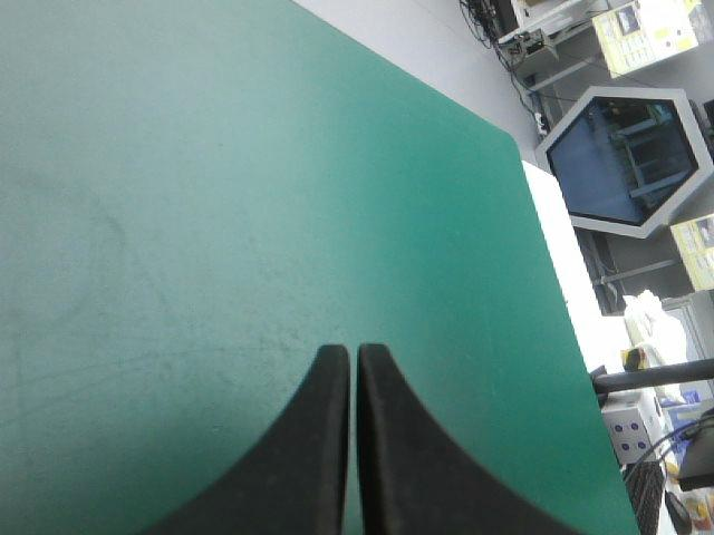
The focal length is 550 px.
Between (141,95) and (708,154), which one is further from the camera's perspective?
(708,154)

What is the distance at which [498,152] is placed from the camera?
87.8cm

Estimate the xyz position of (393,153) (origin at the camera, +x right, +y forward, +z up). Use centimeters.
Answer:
(4.4, 59.2, 9.3)

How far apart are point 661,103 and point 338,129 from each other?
12.200ft

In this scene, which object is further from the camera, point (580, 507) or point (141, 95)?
point (580, 507)

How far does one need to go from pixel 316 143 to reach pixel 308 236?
3.79 inches

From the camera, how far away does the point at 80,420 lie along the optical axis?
0.851ft

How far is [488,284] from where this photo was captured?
2.233 ft

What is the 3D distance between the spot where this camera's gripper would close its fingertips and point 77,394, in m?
0.20

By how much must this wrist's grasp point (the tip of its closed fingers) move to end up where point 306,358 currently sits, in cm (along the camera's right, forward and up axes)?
(-3.4, 26.8, -5.2)

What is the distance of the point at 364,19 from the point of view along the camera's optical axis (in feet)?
8.12

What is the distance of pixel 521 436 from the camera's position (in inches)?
24.23

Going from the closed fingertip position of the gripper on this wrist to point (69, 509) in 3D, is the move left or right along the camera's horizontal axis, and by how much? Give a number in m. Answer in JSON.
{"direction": "left", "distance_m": 0.125}

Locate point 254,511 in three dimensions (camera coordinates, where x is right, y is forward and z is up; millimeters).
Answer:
(-11, 61, -30)

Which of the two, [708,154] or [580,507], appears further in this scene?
[708,154]

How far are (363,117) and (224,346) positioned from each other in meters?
0.31

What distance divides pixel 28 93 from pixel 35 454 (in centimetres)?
17.8

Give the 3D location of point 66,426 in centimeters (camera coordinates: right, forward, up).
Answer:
(-13.0, 25.4, -8.5)

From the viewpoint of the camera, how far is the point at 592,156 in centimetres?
380.0

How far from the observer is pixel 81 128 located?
307 millimetres

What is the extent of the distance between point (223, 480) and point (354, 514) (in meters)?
0.34

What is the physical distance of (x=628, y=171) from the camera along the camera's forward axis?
12.039 feet

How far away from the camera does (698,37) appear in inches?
144.27

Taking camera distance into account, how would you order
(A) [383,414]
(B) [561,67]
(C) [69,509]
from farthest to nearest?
(B) [561,67] → (C) [69,509] → (A) [383,414]

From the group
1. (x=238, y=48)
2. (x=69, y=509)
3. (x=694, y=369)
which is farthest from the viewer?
(x=694, y=369)

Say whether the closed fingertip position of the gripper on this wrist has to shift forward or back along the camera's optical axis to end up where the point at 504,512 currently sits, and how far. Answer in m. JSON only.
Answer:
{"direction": "back", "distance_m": 0.058}

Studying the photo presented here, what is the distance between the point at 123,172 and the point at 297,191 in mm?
149
